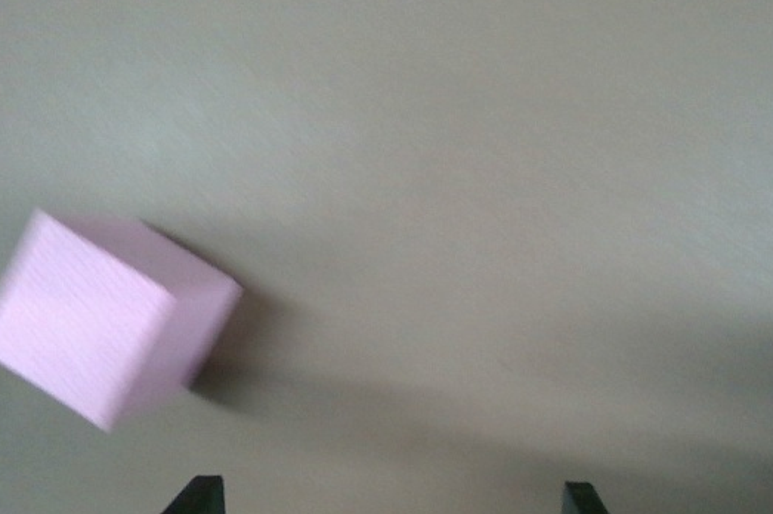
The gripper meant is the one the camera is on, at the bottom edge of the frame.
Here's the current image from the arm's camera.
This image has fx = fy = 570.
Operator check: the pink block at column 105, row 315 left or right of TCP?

left

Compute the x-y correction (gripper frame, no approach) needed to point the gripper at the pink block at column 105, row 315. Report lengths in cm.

left by 11.1, up by 4.9

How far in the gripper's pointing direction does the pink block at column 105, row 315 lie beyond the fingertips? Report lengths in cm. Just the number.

5.3

